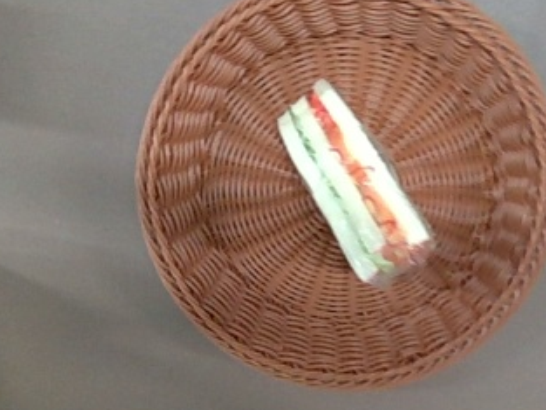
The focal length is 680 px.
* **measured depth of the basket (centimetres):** 49
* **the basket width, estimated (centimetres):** 29
